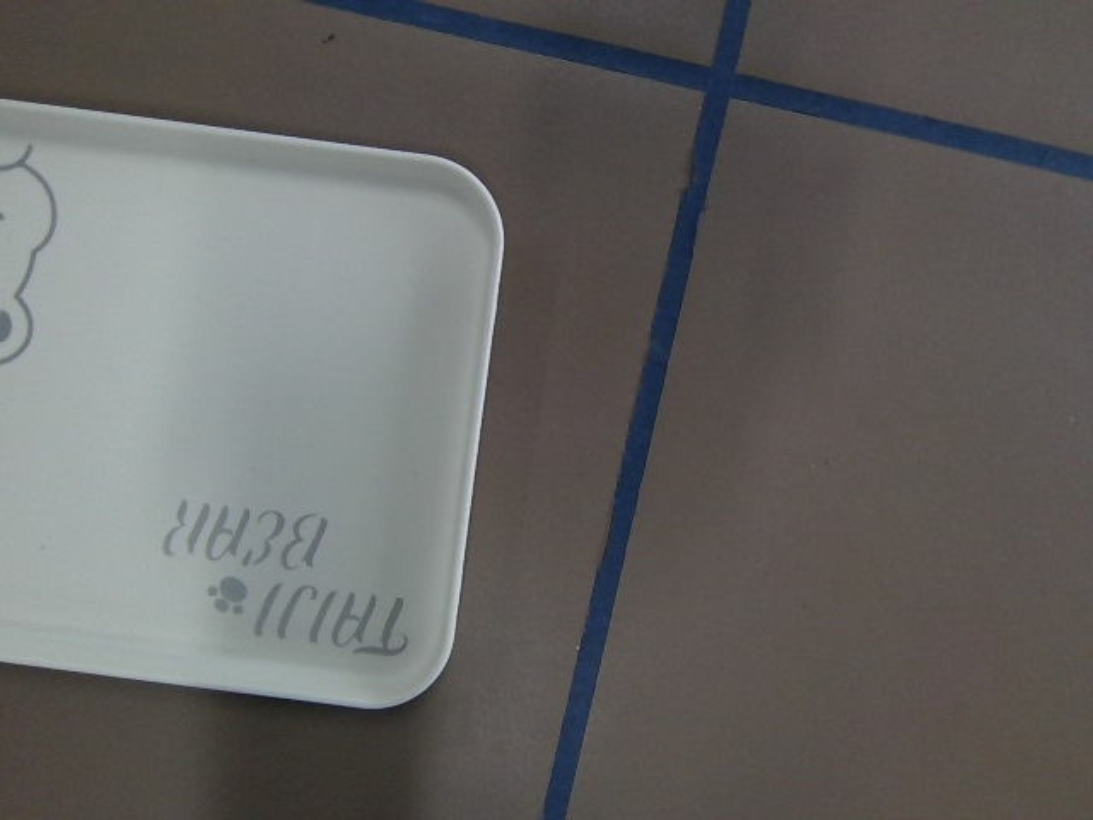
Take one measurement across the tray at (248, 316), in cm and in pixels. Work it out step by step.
Actual size ≈ 22.6 cm
Opposite edges: (187, 683), (256, 134)
Size in pixels = √((256 - 187)² + (683 - 134)²) = 553 px
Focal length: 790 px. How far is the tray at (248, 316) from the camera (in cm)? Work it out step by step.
Distance from the camera = focal length · actual size / size in pixels = 790 · 22.6 / 553 = 32.3 cm
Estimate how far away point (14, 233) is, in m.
0.320
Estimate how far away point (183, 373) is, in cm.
32.4
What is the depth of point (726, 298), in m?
0.328
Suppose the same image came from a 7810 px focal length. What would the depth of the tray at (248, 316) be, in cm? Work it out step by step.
Distance from the camera = focal length · actual size / size in pixels = 7810 · 22.6 / 553 = 319.2 cm
